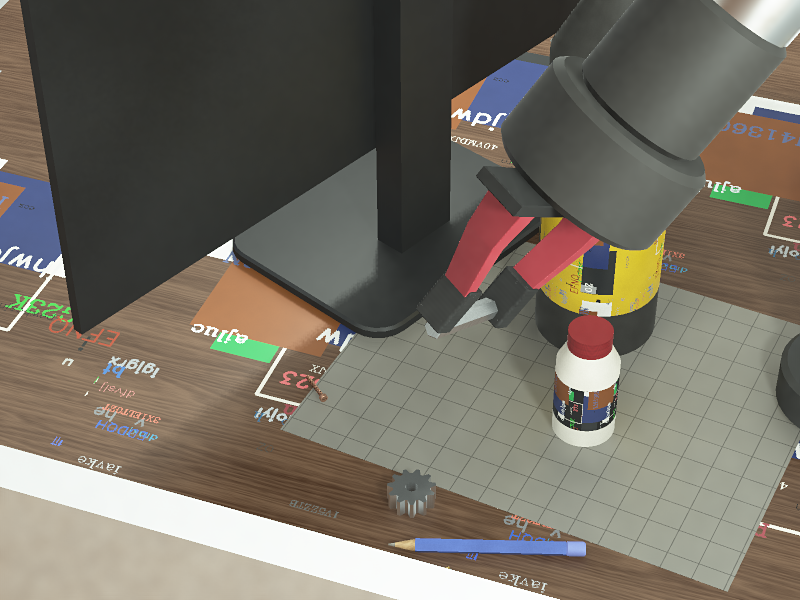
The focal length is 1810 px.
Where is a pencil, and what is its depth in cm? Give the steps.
Location: (493, 547)
Opposite edges: (388, 544), (585, 549)
Apparent size = √((585 − 388)² + (549 − 544)²) = 197 px
True size ≈ 12.5 cm
Depth = focal length × true size / apparent size = 1810 × 12.5 / 197 = 114.8 cm
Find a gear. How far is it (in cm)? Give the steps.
Location: (411, 493)
Opposite edges: (387, 493), (435, 493)
Apparent size = 435 − 387 = 48 px
True size ≈ 3.1 cm
Depth = focal length × true size / apparent size = 1810 × 3.1 / 48 = 116.9 cm
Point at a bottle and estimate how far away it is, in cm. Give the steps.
Location: (586, 383)
Opposite edges: (555, 378), (618, 383)
Apparent size = √((618 − 555)² + (383 − 378)²) = 63 px
True size ≈ 4.2 cm
Depth = focal length × true size / apparent size = 1810 × 4.2 / 63 = 120.7 cm
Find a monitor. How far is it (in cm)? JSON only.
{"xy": [261, 130], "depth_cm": 122.0}
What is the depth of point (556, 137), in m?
0.704
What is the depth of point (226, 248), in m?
1.393
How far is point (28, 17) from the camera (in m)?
1.021
